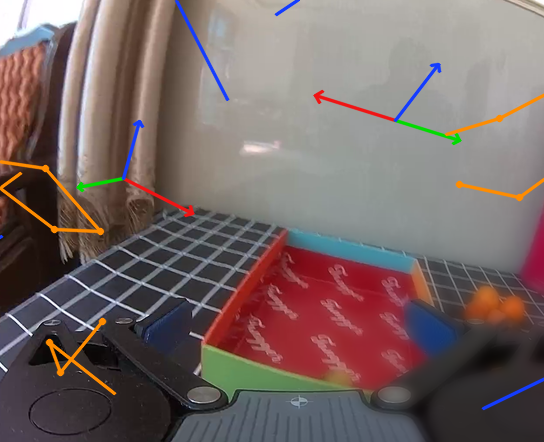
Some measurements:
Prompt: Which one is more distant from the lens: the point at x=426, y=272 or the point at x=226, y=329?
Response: point at x=426, y=272

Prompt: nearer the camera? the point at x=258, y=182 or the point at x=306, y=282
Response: point at x=306, y=282

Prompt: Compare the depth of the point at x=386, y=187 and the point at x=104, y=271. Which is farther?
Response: point at x=386, y=187

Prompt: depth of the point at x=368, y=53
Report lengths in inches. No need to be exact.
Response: 20

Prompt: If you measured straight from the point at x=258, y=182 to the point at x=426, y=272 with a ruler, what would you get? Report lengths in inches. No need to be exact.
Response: 14

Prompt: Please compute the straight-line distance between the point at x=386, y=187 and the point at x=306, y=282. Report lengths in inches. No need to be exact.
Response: 11

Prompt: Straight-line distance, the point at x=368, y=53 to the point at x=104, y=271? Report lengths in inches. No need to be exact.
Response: 21

